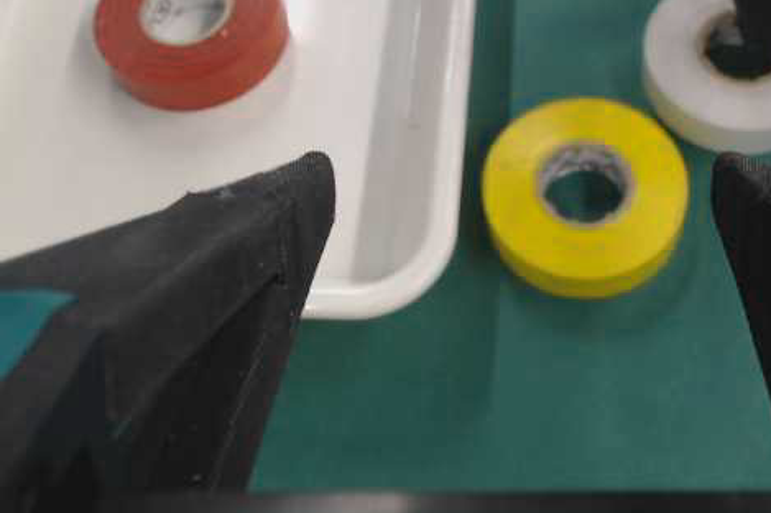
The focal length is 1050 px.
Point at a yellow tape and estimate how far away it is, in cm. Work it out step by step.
Pixel: (604, 258)
Endpoints: (484, 198), (687, 198)
Size in the image = 687 - 484 = 203 px
True size ≈ 7.3 cm
Distance = focal length * true size / size in the image = 1050 * 7.3 / 203 = 37.8 cm
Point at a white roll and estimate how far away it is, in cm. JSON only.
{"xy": [720, 112], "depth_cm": 39.6}
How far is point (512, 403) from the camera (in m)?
0.358
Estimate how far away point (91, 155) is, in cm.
41.2
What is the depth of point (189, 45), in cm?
41.0
